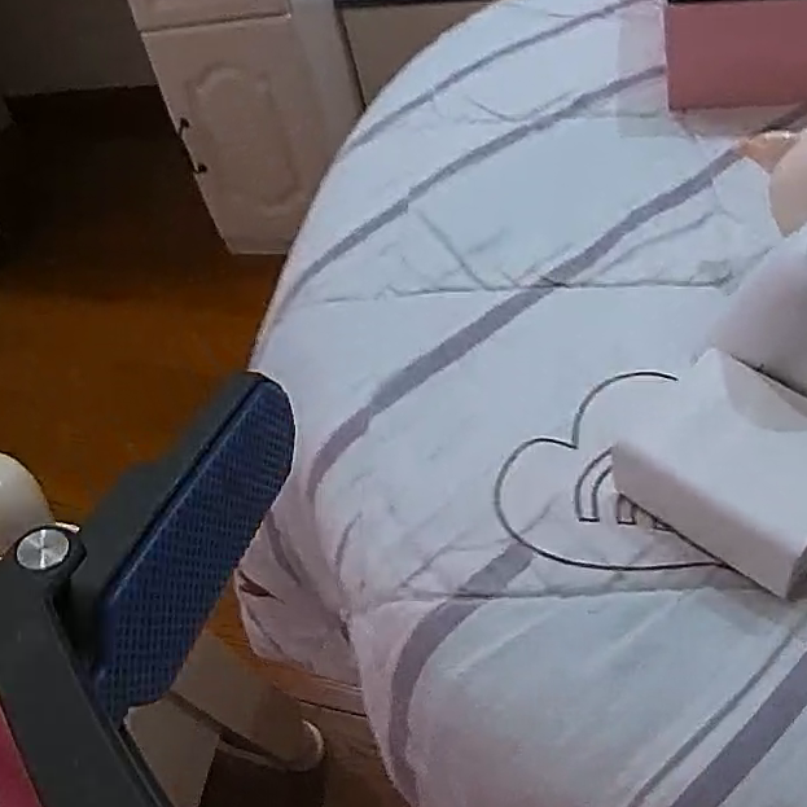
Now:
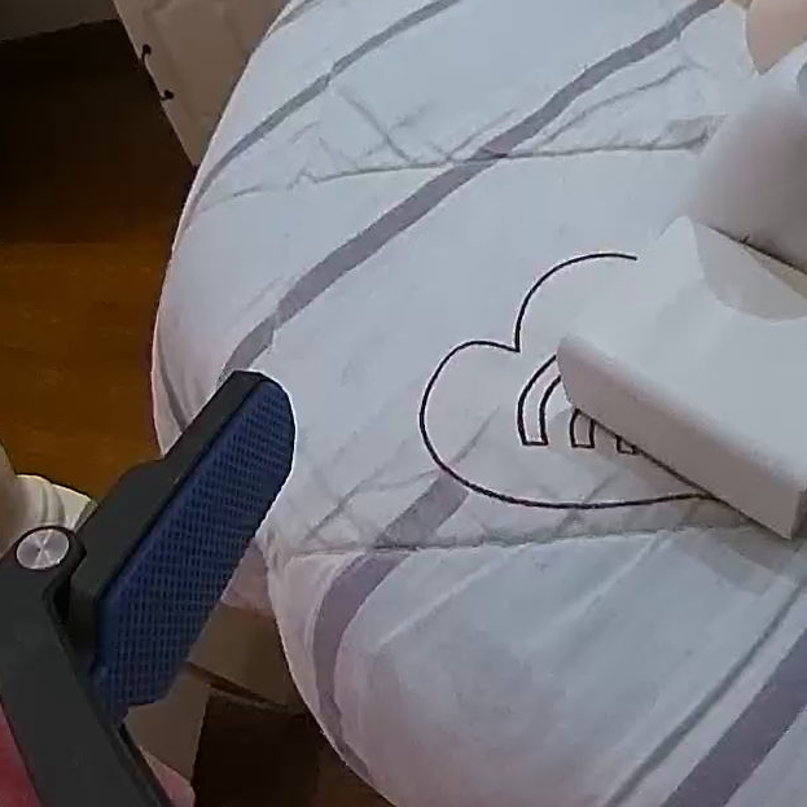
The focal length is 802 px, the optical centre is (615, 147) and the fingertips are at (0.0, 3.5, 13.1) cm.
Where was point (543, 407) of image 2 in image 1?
[595, 491]
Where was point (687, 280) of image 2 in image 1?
[713, 397]
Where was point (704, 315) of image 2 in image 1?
[725, 425]
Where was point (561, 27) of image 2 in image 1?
[610, 171]
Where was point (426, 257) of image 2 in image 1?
[499, 366]
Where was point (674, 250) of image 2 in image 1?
[704, 374]
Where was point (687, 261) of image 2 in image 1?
[714, 382]
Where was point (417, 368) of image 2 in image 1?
[493, 457]
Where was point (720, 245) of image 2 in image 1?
[741, 372]
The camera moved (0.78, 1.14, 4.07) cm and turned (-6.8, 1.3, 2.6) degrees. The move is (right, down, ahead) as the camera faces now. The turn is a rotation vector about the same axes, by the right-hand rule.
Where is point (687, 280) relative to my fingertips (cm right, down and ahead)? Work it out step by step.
Same point in image 1: (713, 397)
Lens distortion: too large to triangulate
Depth ~ 13.6 cm
Right of the camera = (x - centre x) * depth / focal length = (687 - 615) * 13.6 / 802 = 1.2 cm
Down from the camera = (y - centre y) * depth / focal length = (280 - 147) * 13.6 / 802 = 2.3 cm
Offset = (right, down, depth) - fingertips = (1.2, 2.3, 13.6) - (0.0, 3.5, 13.1) = (1.2, -1.2, 0.5) cm
Between the fingers? maybe
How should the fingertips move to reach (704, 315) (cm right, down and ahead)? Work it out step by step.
Same point in image 1: (725, 425)
Lens distortion: too large to triangulate
Depth ~ 13.0 cm
Right of the camera = (x - centre x) * depth / focal length = (704 - 615) * 13.0 / 802 = 1.4 cm
Down from the camera = (y - centre y) * depth / focal length = (315 - 147) * 13.0 / 802 = 2.7 cm
Offset = (right, down, depth) - fingertips = (1.4, 2.7, 13.0) - (0.0, 3.5, 13.1) = (1.4, -0.8, -0.1) cm
Between the fingers? yes
